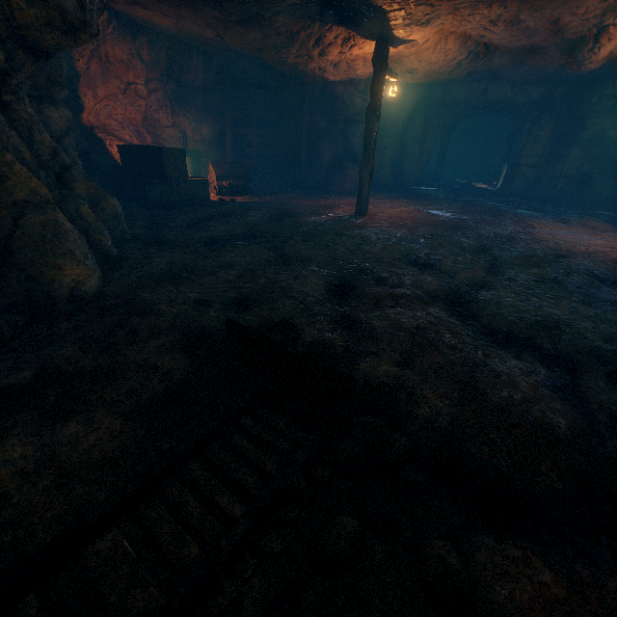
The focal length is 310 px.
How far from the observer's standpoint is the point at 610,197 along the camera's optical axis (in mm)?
14102

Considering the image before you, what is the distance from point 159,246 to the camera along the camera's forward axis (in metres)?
6.71

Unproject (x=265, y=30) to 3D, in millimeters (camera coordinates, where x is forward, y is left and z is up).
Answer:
(7883, 1096, 7107)

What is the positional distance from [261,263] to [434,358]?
3.83 meters

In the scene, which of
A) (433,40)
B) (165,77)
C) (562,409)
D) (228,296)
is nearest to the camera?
(562,409)

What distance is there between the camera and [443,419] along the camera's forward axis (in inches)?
103

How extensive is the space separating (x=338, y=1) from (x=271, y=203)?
5.81m

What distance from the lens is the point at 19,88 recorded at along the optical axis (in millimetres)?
5059

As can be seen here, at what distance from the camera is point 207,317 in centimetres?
401

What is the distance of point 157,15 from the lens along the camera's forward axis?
872cm

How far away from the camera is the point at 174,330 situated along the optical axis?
371 cm

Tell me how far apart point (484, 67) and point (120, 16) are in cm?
1223

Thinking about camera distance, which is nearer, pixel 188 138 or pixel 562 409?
pixel 562 409

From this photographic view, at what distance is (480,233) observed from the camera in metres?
9.04

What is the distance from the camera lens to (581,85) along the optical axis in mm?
13500

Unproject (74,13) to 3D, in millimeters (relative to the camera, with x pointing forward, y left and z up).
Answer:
(4414, 3345, 4228)

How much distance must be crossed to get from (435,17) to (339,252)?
259 inches

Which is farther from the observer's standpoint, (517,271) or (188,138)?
(188,138)

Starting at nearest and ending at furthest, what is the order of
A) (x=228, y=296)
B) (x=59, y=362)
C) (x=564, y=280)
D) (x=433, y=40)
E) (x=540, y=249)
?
(x=59, y=362) → (x=228, y=296) → (x=564, y=280) → (x=540, y=249) → (x=433, y=40)

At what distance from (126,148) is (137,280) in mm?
7638

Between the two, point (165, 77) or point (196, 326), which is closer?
point (196, 326)

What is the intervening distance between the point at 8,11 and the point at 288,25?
6.09m

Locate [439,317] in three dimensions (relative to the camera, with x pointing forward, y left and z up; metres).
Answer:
(4.16, -1.76, -0.12)
